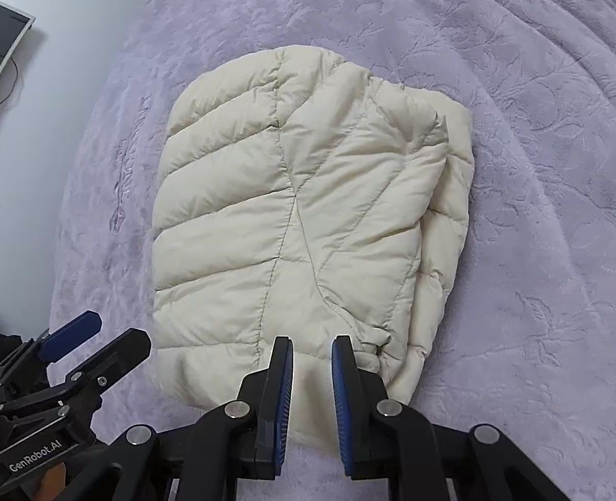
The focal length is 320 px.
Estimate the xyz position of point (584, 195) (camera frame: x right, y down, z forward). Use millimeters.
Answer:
(204, -44, 171)

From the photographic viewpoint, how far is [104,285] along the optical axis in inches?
14.79

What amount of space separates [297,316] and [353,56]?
0.264m

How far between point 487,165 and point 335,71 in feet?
0.422

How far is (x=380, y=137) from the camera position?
0.175 meters

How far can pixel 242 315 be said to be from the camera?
0.556ft

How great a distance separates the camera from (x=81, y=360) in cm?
38.3

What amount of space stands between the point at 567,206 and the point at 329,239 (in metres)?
0.180

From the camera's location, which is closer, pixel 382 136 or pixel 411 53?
pixel 382 136

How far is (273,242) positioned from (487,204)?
15.4 centimetres

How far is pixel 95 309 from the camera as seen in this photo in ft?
1.254

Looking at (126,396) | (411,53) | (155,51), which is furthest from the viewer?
(155,51)

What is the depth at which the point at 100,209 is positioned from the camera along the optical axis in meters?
0.421

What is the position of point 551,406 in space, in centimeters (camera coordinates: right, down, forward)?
(16.6, 10.4, 15.3)

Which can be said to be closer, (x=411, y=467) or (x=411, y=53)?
(x=411, y=467)

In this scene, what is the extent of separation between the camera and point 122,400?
1.036 feet

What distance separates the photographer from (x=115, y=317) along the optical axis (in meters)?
0.350

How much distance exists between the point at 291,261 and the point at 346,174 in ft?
0.186

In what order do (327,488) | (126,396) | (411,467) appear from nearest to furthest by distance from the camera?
(411,467)
(327,488)
(126,396)

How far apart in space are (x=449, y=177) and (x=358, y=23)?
22.8 cm

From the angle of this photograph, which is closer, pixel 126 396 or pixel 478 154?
pixel 478 154

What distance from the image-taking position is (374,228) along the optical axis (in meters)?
0.162

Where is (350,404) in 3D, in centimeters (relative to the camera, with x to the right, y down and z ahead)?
(1.1, 4.0, 7.7)
